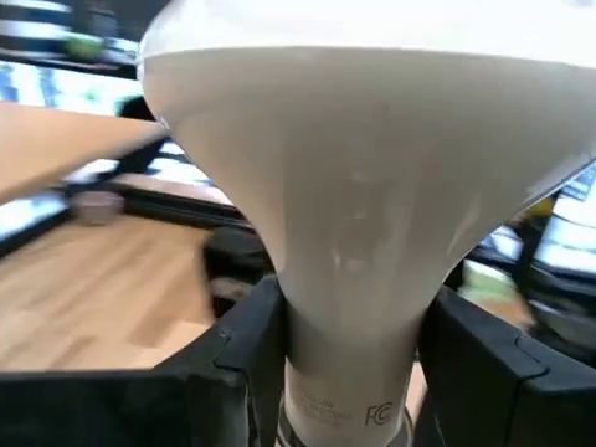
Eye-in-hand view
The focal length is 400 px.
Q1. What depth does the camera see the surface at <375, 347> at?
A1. 8.3 cm.

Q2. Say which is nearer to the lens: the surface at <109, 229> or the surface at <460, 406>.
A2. The surface at <460, 406>.

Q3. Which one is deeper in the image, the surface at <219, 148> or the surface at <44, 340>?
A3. The surface at <44, 340>.

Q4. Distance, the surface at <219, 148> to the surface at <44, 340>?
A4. 46.3 cm.

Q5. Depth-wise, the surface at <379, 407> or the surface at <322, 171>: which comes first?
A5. The surface at <322, 171>.

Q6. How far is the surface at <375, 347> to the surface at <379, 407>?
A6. 1.9 cm.

